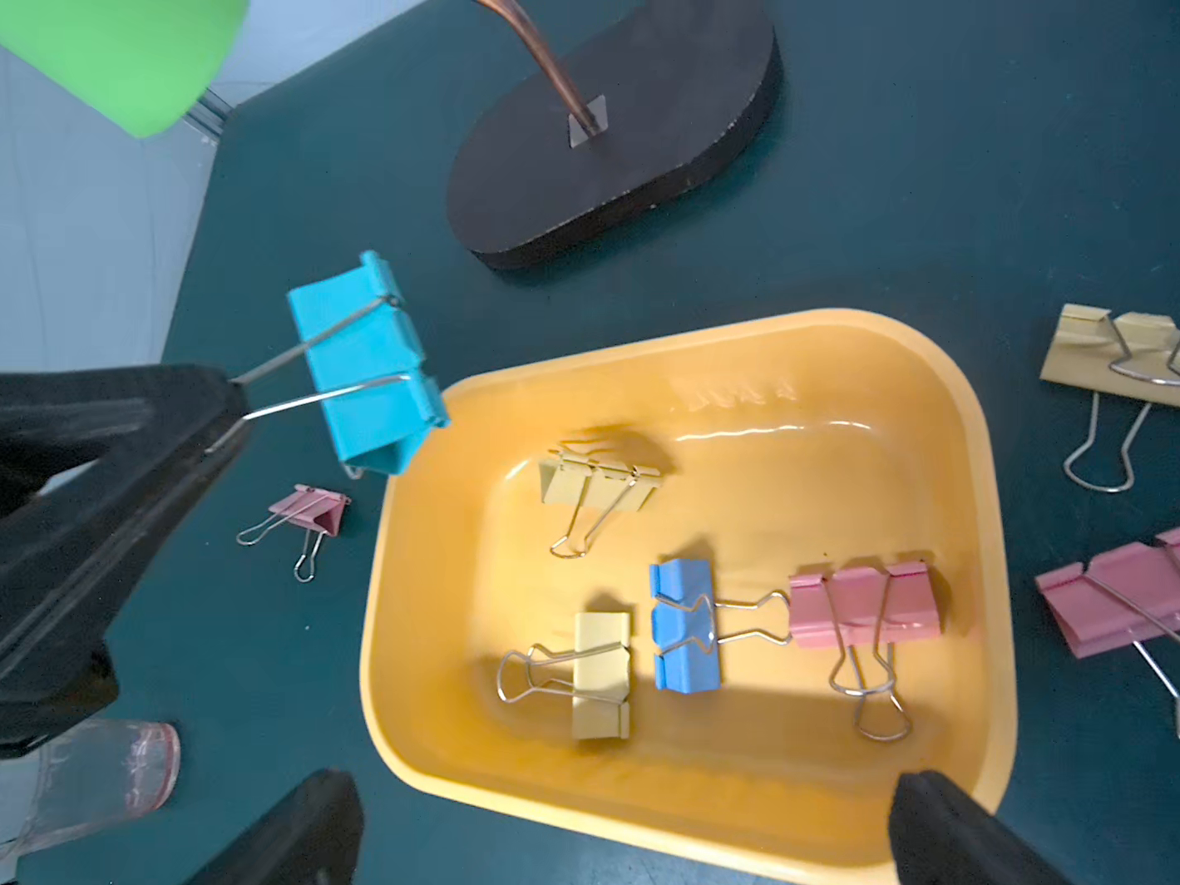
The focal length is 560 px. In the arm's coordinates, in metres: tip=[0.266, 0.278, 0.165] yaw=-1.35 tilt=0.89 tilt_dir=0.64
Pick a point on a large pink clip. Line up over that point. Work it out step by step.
Large pink clip: pixel (1155, 586)
Spot straight below the gripper: (786, 741)
Gap right in the image ≈ 0.124 m
Gap up in the image ≈ 0.048 m
Image right, in the arm's axes = (cos(yaw), sin(yaw)) = (cos(-1.35), sin(-1.35)) = (0.219, -0.976)
Image up, in the arm's axes = (-sin(yaw), cos(yaw)) = (0.976, 0.219)
Move = gap right · image right + gap up · image up = 0.124 · (0.219, -0.976) + 0.048 · (0.976, 0.219) = (0.074, -0.111) m
Target = tip + move = (0.266, 0.278) + (0.074, -0.111) = (0.340, 0.167) m
Distance to move = √(0.074² + (-0.111)²) = 0.133 m
Already lined up (within 0.02 m)? 0.133 ≥ 0.02, so no
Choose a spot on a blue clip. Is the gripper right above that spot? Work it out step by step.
Blue clip: pixel (683, 623)
Spot straight below the gripper: (786, 741)
Gap right in the image ≈ -0.036 m
Gap up in the image ≈ 0.044 m
Image right, in the arm's axes = (cos(yaw), sin(yaw)) = (cos(-1.35), sin(-1.35)) = (0.219, -0.976)
Image up, in the arm's axes = (-sin(yaw), cos(yaw)) = (0.976, 0.219)
Move = gap right · image right + gap up · image up = -0.036 · (0.219, -0.976) + 0.044 · (0.976, 0.219) = (0.035, 0.045) m
Target = tip + move = (0.266, 0.278) + (0.035, 0.045) = (0.301, 0.323) m
Distance to move = √(0.035² + 0.045²) = 0.057 m
Lined up (within 0.02 m)? 0.057 ≥ 0.02, so no
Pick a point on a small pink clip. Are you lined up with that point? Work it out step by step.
Small pink clip: pixel (308, 514)
Spot straight below the gripper: (786, 741)
Gap right in the image ≈ -0.304 m
Gap up in the image ≈ 0.124 m
Image right, in the arm's axes = (cos(yaw), sin(yaw)) = (cos(-1.35), sin(-1.35)) = (0.219, -0.976)
Image up, in the arm's axes = (-sin(yaw), cos(yaw)) = (0.976, 0.219)
Move = gap right · image right + gap up · image up = -0.304 · (0.219, -0.976) + 0.124 · (0.976, 0.219) = (0.054, 0.324) m
Target = tip + move = (0.266, 0.278) + (0.054, 0.324) = (0.320, 0.602) m
Distance to move = √(0.054² + 0.324²) = 0.328 m
Lined up (within 0.02 m)? 0.328 ≥ 0.02, so no
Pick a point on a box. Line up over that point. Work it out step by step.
Box: pixel (663, 830)
Spot straight below the gripper: (786, 741)
Gap right in the image ≈ -0.028 m
Gap up in the image ≈ -0.021 m
Image right, in the arm's axes = (cos(yaw), sin(yaw)) = (cos(-1.35), sin(-1.35)) = (0.219, -0.976)
Image up, in the arm's axes = (-sin(yaw), cos(yaw)) = (0.976, 0.219)
Move = gap right · image right + gap up · image up = -0.028 · (0.219, -0.976) + (-0.021) · (0.976, 0.219) = (-0.027, 0.023) m
Target = tip + move = (0.266, 0.278) + (-0.027, 0.023) = (0.239, 0.301) m
Distance to move = √((-0.027)² + 0.023²) = 0.035 m
Already lined up (within 0.02 m)? 0.035 ≥ 0.02, so no
